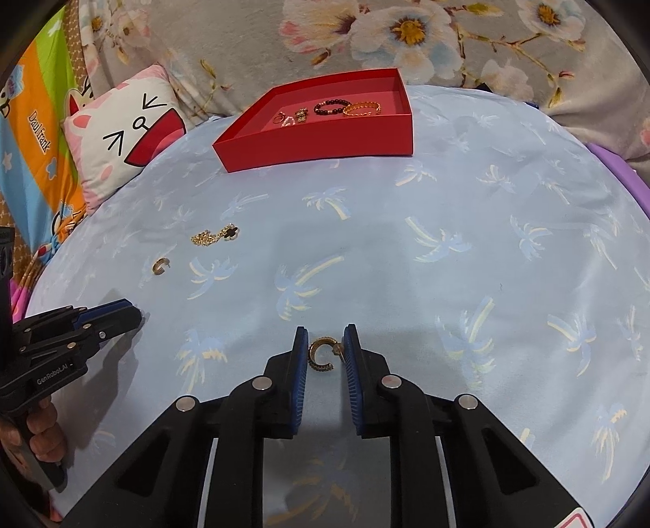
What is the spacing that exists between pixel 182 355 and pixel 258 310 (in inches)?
2.38

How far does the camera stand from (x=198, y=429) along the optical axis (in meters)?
0.055

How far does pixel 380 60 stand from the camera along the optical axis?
1.214 feet

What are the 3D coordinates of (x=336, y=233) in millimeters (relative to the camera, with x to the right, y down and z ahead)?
(7, -29, 183)

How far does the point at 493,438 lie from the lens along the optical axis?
0.046 metres

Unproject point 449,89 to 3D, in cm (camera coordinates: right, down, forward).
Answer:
(24.5, -36.8, 35.7)

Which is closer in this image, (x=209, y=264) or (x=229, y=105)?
(x=209, y=264)

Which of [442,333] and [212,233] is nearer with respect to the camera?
[442,333]

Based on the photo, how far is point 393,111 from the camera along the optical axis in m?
0.309

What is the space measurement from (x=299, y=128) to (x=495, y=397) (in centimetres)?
28.2

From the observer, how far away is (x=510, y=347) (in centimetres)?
10.4

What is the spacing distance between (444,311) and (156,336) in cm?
19.3

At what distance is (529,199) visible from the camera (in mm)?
173

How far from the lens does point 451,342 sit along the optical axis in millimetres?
115

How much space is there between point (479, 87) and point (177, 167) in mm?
639

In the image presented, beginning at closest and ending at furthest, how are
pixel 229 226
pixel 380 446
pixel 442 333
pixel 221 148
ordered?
pixel 380 446, pixel 442 333, pixel 229 226, pixel 221 148

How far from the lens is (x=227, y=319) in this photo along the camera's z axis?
0.490ft
